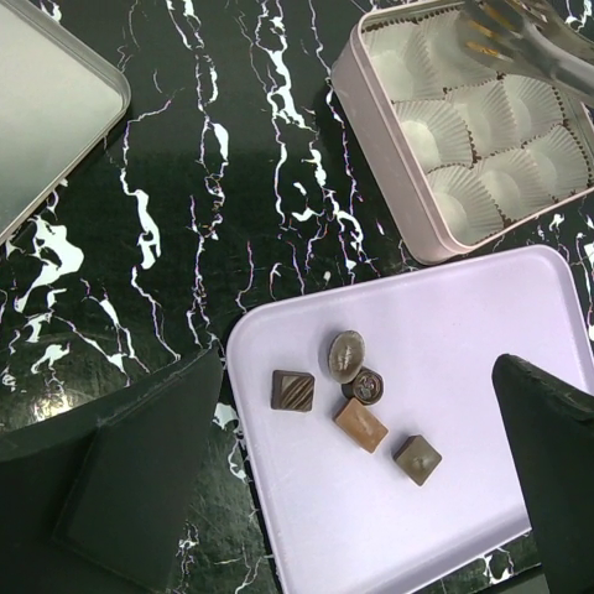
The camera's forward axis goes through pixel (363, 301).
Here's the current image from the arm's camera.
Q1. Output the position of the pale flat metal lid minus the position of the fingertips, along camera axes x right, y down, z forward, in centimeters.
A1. (-20.5, -13.7, 14.6)

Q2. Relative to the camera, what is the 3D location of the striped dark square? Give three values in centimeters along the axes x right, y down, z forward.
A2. (-4.7, 5.9, 31.9)

